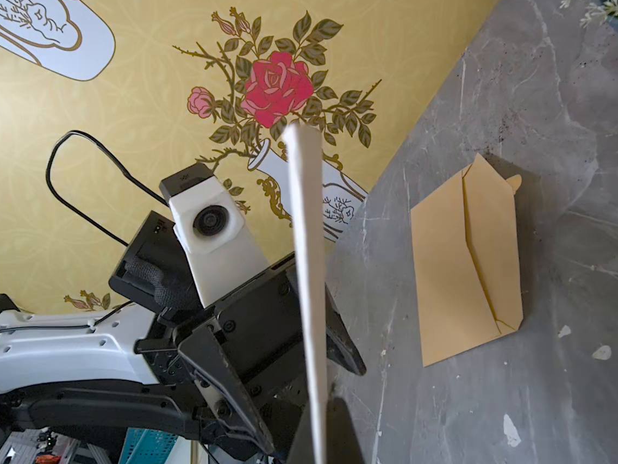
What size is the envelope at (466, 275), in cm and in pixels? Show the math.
True size ≈ 21.3 cm
Edge pixels: (465, 168), (468, 349)
Size in the image = √((468 − 465)² + (349 − 168)²) = 181 px
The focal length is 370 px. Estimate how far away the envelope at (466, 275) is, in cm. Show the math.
Depth = focal length × true size / size in the image = 370 × 21.3 / 181 = 43.5 cm
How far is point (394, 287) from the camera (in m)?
0.484
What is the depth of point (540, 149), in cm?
39.3
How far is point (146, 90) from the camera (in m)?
0.588
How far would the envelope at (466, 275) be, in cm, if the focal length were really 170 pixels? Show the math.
Depth = focal length × true size / size in the image = 170 × 21.3 / 181 = 20.0 cm
